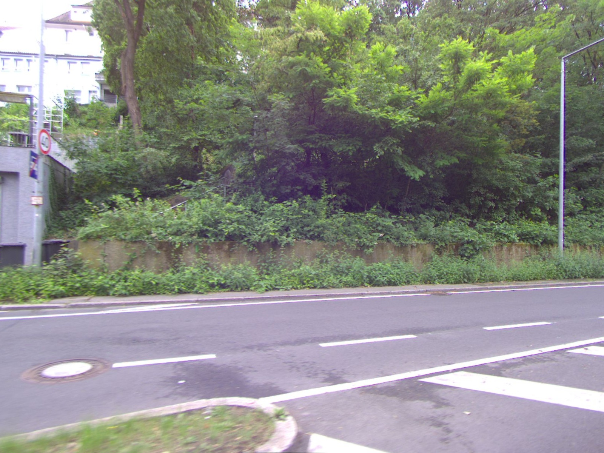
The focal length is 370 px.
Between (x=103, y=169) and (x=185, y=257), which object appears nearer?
(x=185, y=257)

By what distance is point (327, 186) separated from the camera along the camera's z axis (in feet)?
45.8

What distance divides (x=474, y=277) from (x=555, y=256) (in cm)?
447

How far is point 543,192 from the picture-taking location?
17005 millimetres

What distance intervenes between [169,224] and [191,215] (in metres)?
0.73

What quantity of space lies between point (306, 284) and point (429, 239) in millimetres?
5388

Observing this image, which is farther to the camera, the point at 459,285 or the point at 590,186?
the point at 590,186

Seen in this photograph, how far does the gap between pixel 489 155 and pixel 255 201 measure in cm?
956

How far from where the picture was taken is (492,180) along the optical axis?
16075 mm

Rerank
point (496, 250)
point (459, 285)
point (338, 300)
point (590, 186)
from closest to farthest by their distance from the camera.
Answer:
point (338, 300) < point (459, 285) < point (496, 250) < point (590, 186)

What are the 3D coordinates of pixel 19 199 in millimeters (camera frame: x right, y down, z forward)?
(-8747, -794, 11078)

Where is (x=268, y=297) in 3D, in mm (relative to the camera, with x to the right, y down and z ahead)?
(-786, 1581, 8611)

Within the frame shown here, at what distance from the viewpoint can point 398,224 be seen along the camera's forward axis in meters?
13.1

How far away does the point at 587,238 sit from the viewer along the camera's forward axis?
1673 cm

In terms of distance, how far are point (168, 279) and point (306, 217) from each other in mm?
4619

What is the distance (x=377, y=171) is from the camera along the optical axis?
1473cm

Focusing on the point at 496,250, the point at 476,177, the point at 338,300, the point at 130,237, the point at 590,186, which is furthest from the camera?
the point at 590,186

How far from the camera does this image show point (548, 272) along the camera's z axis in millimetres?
13789

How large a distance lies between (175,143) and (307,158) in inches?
213

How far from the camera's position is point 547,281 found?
1236cm

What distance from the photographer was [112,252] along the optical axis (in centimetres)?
893

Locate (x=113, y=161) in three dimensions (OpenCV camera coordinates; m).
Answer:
(-7.16, -2.36, 13.73)

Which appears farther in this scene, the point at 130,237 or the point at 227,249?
the point at 227,249
